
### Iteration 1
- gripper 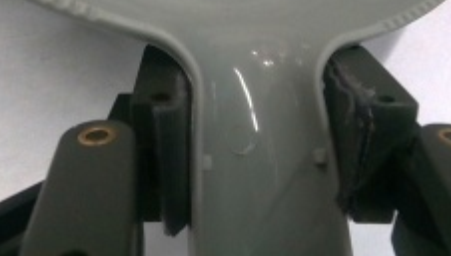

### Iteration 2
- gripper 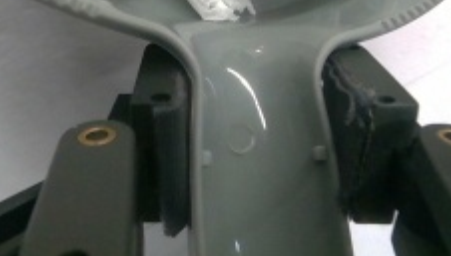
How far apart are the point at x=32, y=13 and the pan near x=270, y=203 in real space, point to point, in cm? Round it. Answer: 11 centimeters.
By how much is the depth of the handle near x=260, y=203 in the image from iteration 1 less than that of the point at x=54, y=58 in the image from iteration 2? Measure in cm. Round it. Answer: 6 centimeters.
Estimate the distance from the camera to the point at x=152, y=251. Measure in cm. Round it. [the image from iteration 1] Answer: 12 centimeters.
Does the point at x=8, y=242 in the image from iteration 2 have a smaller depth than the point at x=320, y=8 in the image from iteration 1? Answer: Yes.
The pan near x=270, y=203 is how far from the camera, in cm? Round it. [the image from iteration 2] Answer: 8 centimeters.
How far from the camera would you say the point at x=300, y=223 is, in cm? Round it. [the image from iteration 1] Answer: 8 centimeters.
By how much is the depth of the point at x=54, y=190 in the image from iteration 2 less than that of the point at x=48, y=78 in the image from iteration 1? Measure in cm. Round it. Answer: 5 centimeters.
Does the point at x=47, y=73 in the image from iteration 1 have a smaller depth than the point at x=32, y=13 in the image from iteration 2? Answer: Yes.
